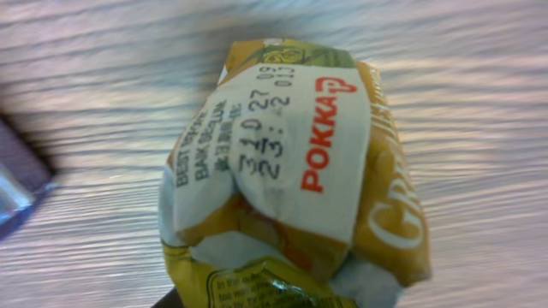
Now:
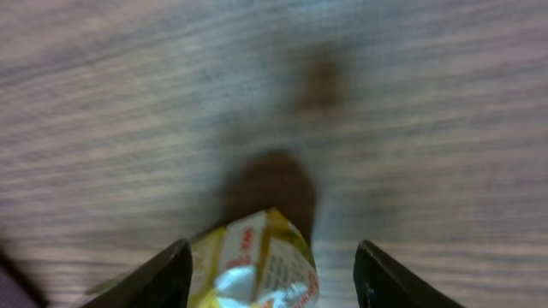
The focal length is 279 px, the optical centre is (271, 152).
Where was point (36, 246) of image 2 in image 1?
[40, 92]
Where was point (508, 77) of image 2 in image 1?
out of view
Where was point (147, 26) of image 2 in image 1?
out of view
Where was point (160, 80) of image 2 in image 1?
out of view
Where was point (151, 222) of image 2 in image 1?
[184, 47]
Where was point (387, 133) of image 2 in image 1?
out of view
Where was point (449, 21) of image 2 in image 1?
out of view
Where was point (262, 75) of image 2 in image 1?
out of view
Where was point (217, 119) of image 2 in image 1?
out of view
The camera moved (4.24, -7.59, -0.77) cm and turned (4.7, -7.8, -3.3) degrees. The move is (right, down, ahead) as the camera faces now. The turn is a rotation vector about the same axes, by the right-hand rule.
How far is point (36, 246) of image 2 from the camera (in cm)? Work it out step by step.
Match in image 1: (40, 92)
Lens distortion: small
With the camera's turn undone = (40, 92) rotated by (-4.7, 7.8, 3.3) degrees = (103, 109)
Parallax in y = 109 - 246 = -137 px
Pixels from centre = 109 - 152 = -43 px
Depth = (focal length * move down - pixels from centre * move ahead) / parallax = (279 * (-7.59) - (-43) * (-0.77)) / (-137) = (-2117.61 - 33.11) / (-137) = -2150.72 / (-137) = 15.7 cm
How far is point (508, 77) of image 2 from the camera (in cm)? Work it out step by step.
Match in image 1: out of view, so can't triangulate
Estimated depth ~ 10.8 cm
